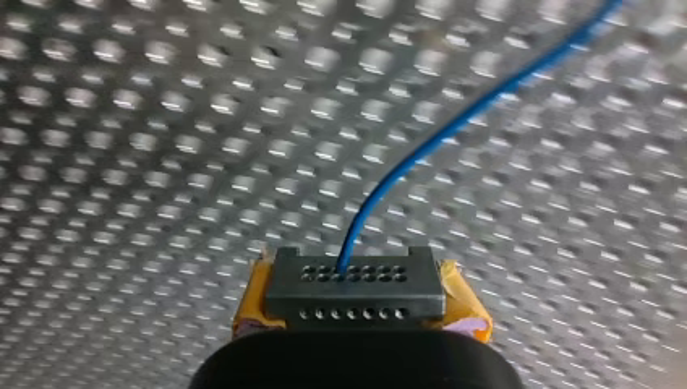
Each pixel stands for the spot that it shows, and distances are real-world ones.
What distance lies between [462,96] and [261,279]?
0.108 m

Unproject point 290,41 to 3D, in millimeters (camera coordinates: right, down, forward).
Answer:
(-20, -60, 176)

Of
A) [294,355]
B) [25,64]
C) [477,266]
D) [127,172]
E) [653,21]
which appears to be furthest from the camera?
[477,266]

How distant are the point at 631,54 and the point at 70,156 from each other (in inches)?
9.07

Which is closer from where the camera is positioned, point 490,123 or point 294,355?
point 294,355

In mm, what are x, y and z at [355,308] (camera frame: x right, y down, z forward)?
(2, 23, 113)

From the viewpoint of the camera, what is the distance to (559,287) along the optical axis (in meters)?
0.247

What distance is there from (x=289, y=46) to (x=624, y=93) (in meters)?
0.123

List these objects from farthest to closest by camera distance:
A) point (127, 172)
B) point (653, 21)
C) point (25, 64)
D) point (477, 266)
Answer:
point (477, 266) > point (127, 172) > point (25, 64) > point (653, 21)

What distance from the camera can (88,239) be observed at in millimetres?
255

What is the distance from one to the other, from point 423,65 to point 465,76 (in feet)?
0.053

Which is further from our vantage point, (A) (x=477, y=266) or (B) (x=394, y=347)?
(A) (x=477, y=266)

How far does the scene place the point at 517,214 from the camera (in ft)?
0.722

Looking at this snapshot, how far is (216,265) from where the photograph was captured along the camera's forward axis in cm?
26.0

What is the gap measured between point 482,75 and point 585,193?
7.4 cm

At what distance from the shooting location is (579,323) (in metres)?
0.265

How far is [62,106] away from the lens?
7.99 inches

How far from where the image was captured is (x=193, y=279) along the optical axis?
10.59 inches

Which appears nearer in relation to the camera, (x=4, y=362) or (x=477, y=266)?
(x=477, y=266)

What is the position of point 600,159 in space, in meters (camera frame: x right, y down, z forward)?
(0.103, -0.020, 0.198)

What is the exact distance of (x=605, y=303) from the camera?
25.2cm

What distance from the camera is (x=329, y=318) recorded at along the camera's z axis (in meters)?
0.114

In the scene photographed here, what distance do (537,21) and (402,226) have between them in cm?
10.4
